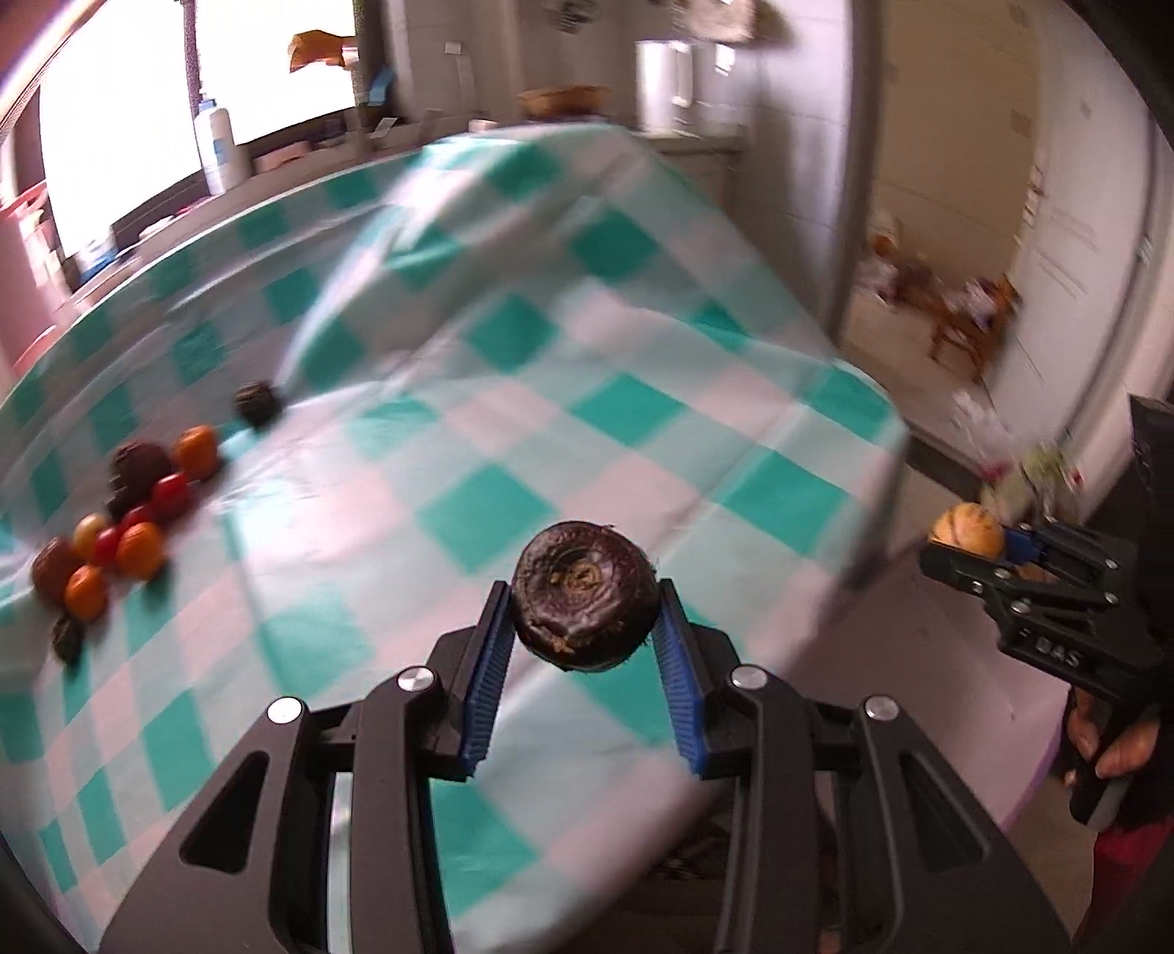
- Suppose the picture is drawn on a screen starting at its top row. Which shows up first, the small dark round fruit located at (258, 405) or the dark wrinkled fruit located at (585, 584)?
- The small dark round fruit
- Suppose you tipped the photo onto its side so its top edge faced right. Which of the dark wrinkled fruit located at (585, 584) or the small dark round fruit located at (258, 405) would sit nearer the left edge?
- The dark wrinkled fruit
- Sorting the image centre and the small dark round fruit located at (258, 405) by x descending, which comes first, the object or the centre?
- The centre
- To push the small dark round fruit located at (258, 405) closer to the dark wrinkled fruit located at (585, 584), which way in the camera image should the gripper shove it, left or right?
- Right
